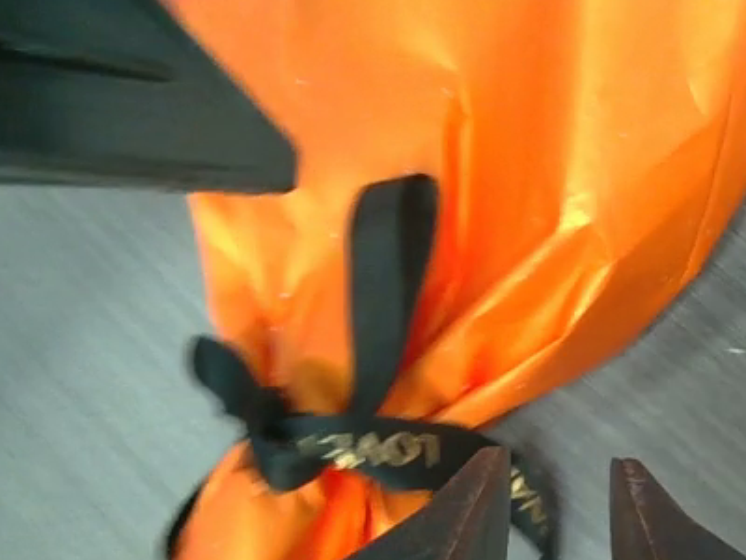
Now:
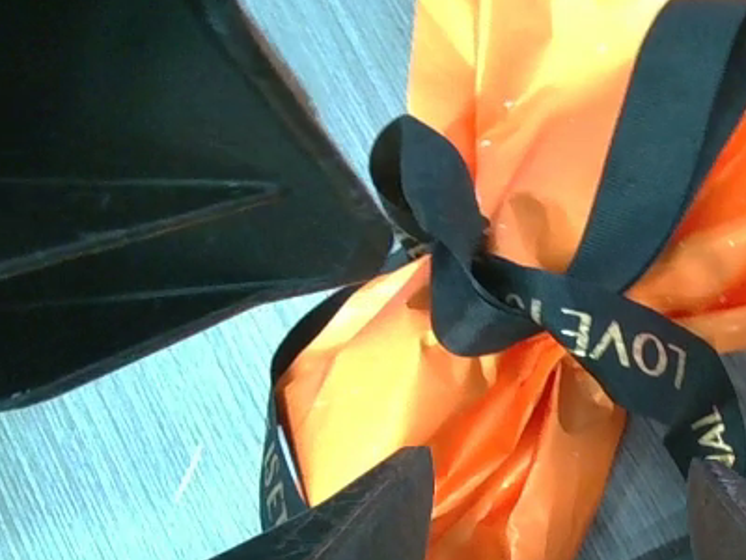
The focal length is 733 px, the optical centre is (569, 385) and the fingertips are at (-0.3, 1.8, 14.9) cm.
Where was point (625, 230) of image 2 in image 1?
[372, 364]
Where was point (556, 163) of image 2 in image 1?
[325, 328]
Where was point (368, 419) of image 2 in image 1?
out of view
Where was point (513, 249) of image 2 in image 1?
[311, 402]
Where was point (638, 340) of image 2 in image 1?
[392, 440]
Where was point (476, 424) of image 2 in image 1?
[325, 537]
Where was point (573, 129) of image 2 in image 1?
[331, 299]
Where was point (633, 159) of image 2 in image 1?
[363, 313]
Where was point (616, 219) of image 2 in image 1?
[365, 358]
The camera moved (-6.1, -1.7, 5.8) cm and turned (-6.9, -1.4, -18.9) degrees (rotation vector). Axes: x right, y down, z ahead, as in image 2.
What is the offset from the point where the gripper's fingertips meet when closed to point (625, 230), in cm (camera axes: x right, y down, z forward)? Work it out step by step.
In image 1: (372, 364)
Lens distortion: small
Without the rotation = (372, 364) rotated by (6.9, 1.4, 18.9) degrees = (420, 216)
Shift in x = 420 - 625 = -205 px
Pixels from centre = 420 - 569 = -149 px
Depth = (focal length × move right - pixels from centre × move ahead) / shift = (733 × (-6.1) - (-149) × 5.8) / (-205) = (-4471.3 - (-864.2)) / (-205) = -3607.1 / (-205) = 17.6 cm
Right of the camera = (x - centre x) × depth / focal length = (625 - 569) × 17.6 / 733 = 1.3 cm
Down from the camera = (y - centre y) × depth / focal length = (230 - 385) × 17.6 / 733 = -3.7 cm
Offset = (right, down, depth) - fingertips = (1.3, -3.7, 17.6) - (-0.3, 1.8, 14.9) = (1.6, -5.5, 2.7) cm
Between the fingers? no
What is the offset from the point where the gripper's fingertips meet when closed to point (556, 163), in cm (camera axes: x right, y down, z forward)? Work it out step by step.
In image 1: (325, 328)
Lens distortion: small
Without the rotation = (325, 328) rotated by (6.9, 1.4, 18.9) degrees = (386, 165)
Shift in x = 386 - 556 = -170 px
Pixels from centre = 386 - 569 = -183 px
Depth = (focal length × move right - pixels from centre × move ahead) / shift = (733 × (-6.1) - (-183) × 5.8) / (-170) = (-4471.3 - (-1061.4)) / (-170) = -3409.9 / (-170) = 20.1 cm
Right of the camera = (x - centre x) × depth / focal length = (556 - 569) × 20.1 / 733 = -0.4 cm
Down from the camera = (y - centre y) × depth / focal length = (163 - 385) × 20.1 / 733 = -6.1 cm
Offset = (right, down, depth) - fingertips = (-0.4, -6.1, 20.1) - (-0.3, 1.8, 14.9) = (-0.1, -7.9, 5.2) cm
Between the fingers? no
